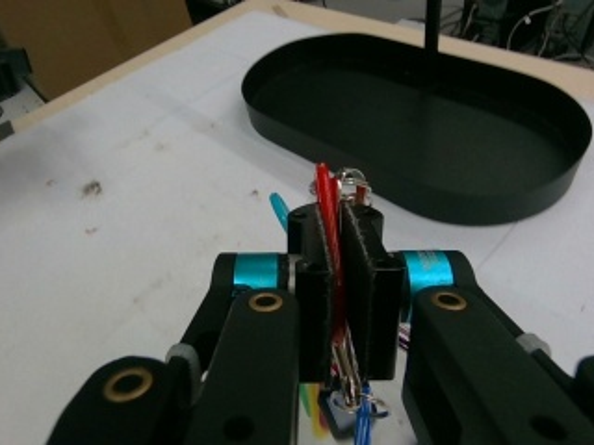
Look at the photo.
> what is distance of pixel <108, 78> to the camera
Reply in plain English.
The scene depth at pixel <108, 78> is 21.6 inches.
> Give the depth of pixel <169, 138> relative to the camera. Reply in plain English.
Pixel <169, 138> is at a depth of 15.5 inches.
> Along the viewing direction, how far away is pixel <134, 23>? Reply in plain English.
In camera coordinates, pixel <134, 23> has a depth of 66.9 inches.
> What's the camera depth reading for pixel <426, 62>? Reply in plain English.
From the viewpoint of this photo, pixel <426, 62> is 14.6 inches away.
> is pixel <275, 310> behind pixel <88, 260> depth-wise
no
> Is it more than 6 inches from the camera to pixel <258, 225>?
yes
